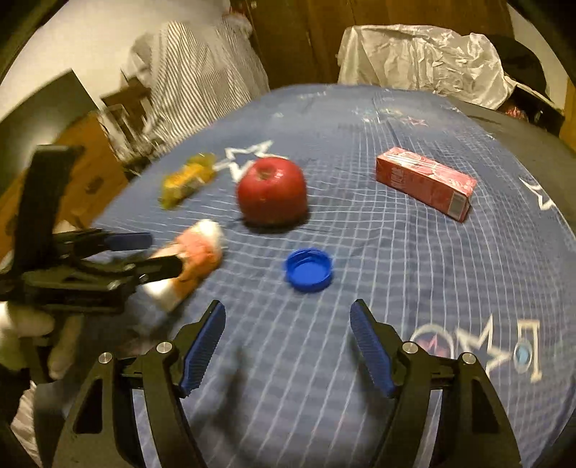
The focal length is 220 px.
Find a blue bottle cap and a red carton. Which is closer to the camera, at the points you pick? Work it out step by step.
Blue bottle cap: pixel (309, 269), depth ≈ 17.5 cm
Red carton: pixel (424, 184), depth ≈ 20.6 cm
Depths: 17.5 < 20.6
Closer to the camera: blue bottle cap
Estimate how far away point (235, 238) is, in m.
0.220
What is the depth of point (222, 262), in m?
0.199
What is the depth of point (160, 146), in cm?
90.7
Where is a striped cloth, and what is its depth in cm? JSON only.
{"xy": [194, 71], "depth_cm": 92.4}
